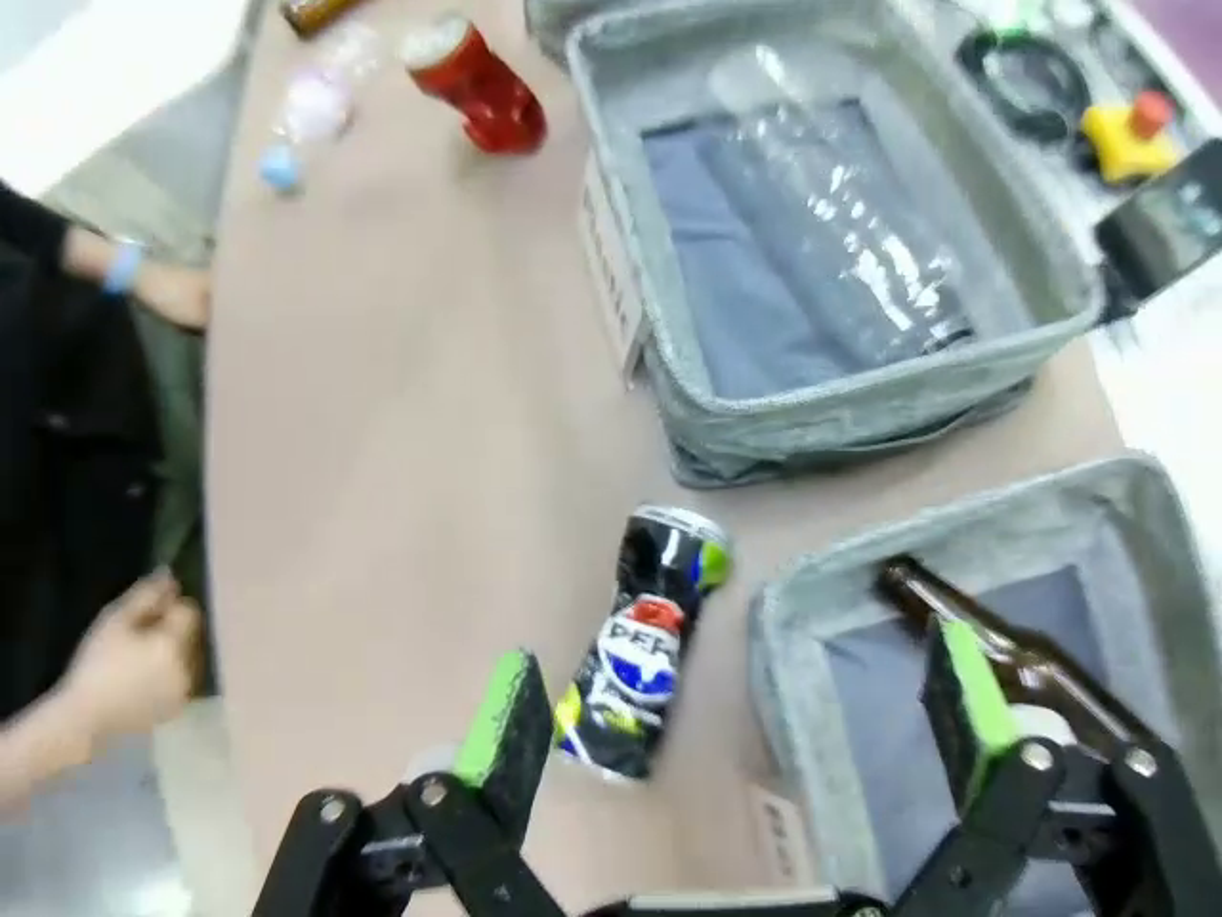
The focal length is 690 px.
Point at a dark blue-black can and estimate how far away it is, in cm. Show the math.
Location: (640, 644)
Endpoints: (595, 766), (691, 514)
Size in the image = sqrt((691 - 595)**2 + (766 - 514)**2) = 270 px
Physical size ~ 12.5 cm
Distance = focal length * physical size / size in the image = 690 * 12.5 / 270 = 31.9 cm
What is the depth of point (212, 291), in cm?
47.7
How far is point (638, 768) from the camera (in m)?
0.30
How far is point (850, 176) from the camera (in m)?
0.41
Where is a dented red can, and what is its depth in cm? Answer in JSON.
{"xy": [472, 81], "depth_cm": 36.7}
